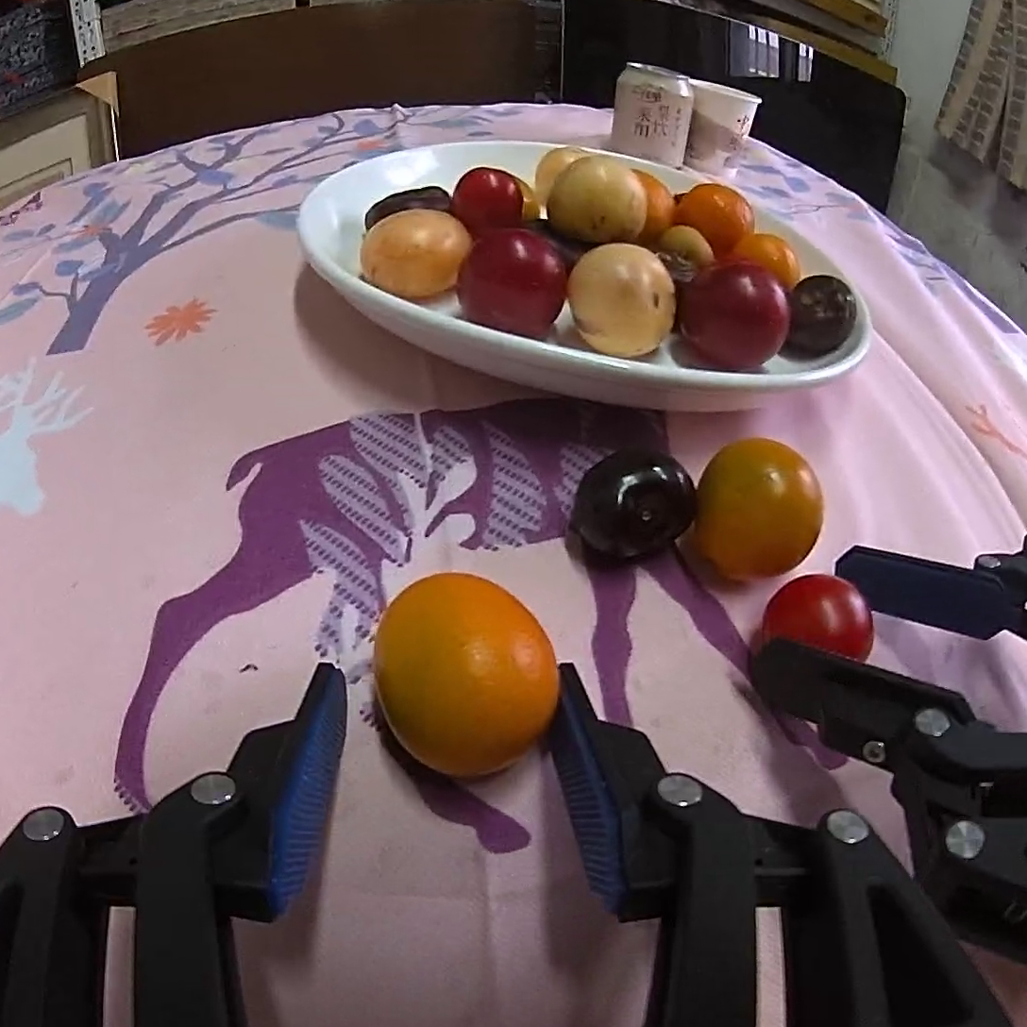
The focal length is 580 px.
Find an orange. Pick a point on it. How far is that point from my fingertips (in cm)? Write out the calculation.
Where the fingertips would meet: pixel (440, 689), depth ≈ 13.1 cm
Orange: pixel (465, 671), depth ≈ 9.8 cm
Ahead = object depth − fingertip depth = 9.8 − 13.1 = -3.3 cm
Right of the fingertips ≈ 0.4 cm
Down from the fingertips ≈ -1.2 cm
Straight-line distance = √(ahead² + right² + down²) = √((-3.3)² + 0.4² + (-1.2)²) = 3.5 cm
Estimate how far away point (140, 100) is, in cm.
75.2
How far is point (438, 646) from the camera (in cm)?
10.1
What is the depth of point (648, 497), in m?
0.14
